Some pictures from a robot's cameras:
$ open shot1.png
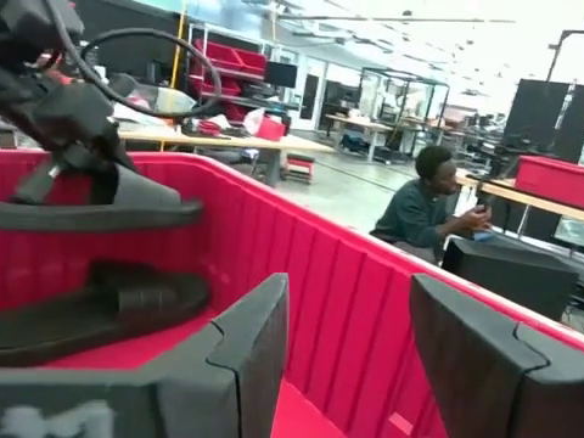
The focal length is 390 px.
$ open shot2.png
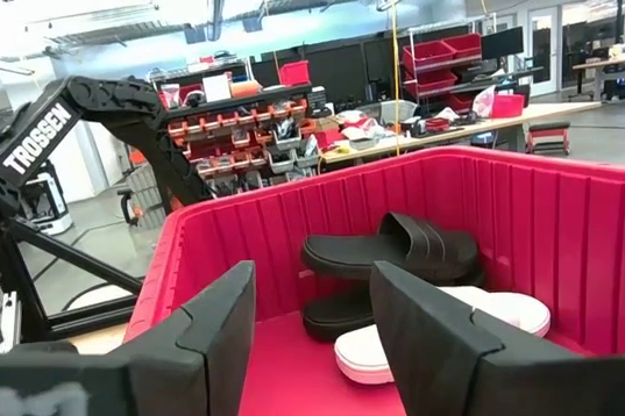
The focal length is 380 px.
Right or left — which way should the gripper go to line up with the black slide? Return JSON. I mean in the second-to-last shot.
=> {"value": "left"}
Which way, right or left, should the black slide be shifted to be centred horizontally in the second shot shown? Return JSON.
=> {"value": "left"}
